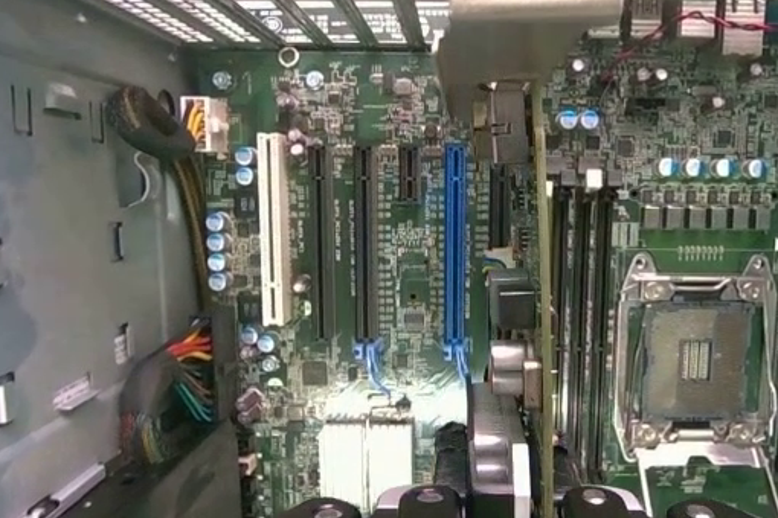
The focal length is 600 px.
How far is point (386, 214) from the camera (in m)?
0.278
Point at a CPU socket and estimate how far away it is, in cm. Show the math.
Location: (694, 334)
Edges: (694, 274), (694, 439)
Size in pixels = 439 − 274 = 165 px
Real size ≈ 8.0 cm
Depth = focal length × real size / size in pixels = 600 × 8.0 / 165 = 29.1 cm
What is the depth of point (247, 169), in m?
0.269
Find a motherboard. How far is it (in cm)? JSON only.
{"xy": [711, 177], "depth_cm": 27.7}
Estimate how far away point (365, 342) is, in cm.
27.5
